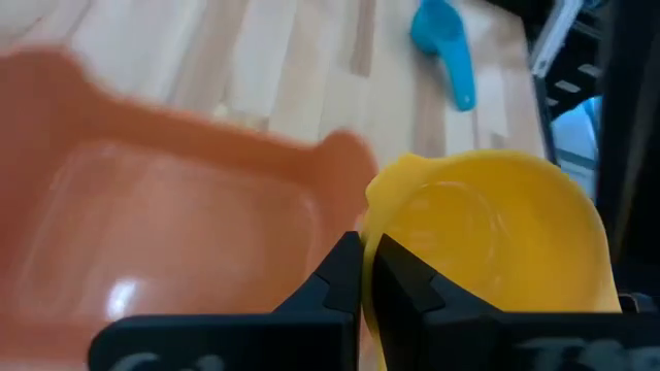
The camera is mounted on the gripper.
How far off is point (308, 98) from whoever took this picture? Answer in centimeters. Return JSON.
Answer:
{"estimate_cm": 31.2}
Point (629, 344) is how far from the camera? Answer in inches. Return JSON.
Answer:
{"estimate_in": 1.4}
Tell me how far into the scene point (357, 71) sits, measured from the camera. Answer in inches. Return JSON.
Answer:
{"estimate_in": 13.7}
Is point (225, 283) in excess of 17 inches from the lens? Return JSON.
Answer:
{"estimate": false}
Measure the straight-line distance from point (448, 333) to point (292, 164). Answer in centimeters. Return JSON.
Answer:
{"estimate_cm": 20.4}
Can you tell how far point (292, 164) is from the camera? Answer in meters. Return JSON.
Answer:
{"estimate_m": 0.244}
